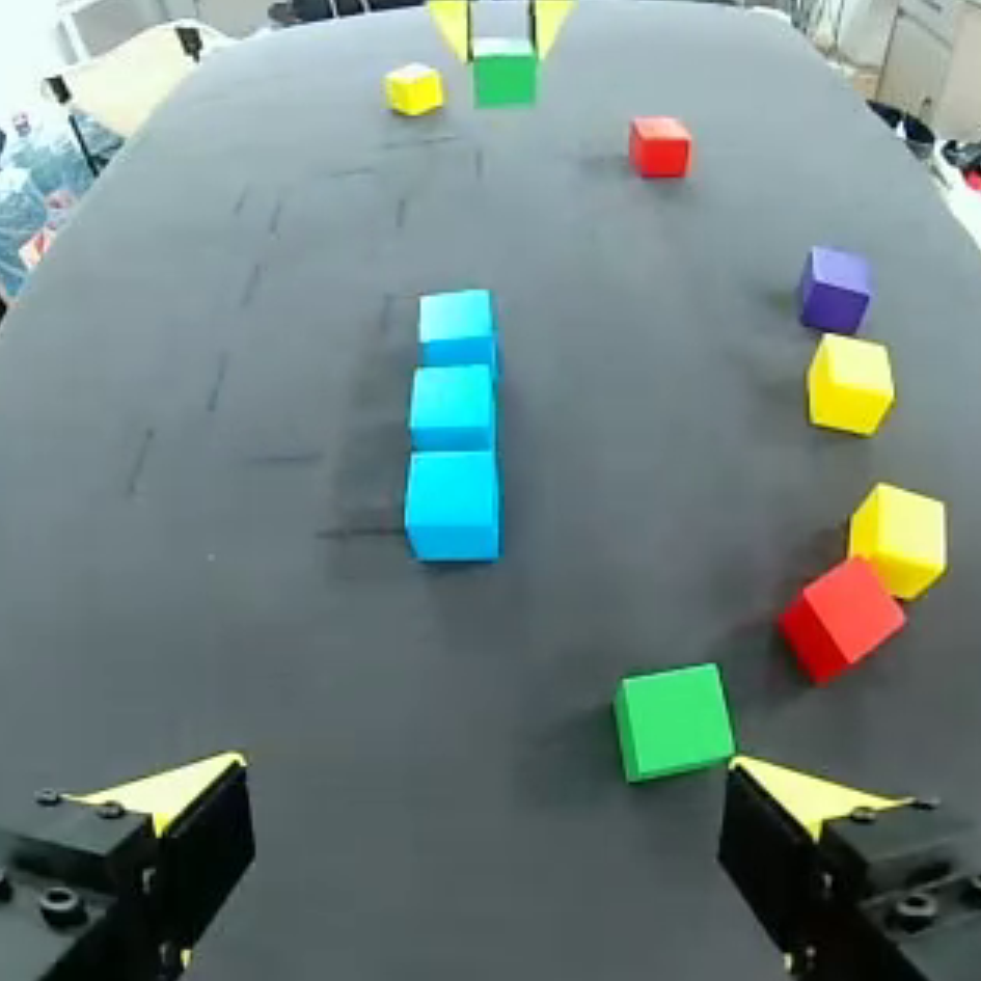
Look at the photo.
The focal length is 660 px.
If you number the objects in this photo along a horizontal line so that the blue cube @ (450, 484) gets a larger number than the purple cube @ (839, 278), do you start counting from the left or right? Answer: right
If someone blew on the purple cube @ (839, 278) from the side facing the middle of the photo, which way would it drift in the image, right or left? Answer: right
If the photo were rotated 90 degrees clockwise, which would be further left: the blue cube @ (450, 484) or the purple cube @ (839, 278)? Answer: the blue cube
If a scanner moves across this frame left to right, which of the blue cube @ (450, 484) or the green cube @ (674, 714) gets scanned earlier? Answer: the blue cube
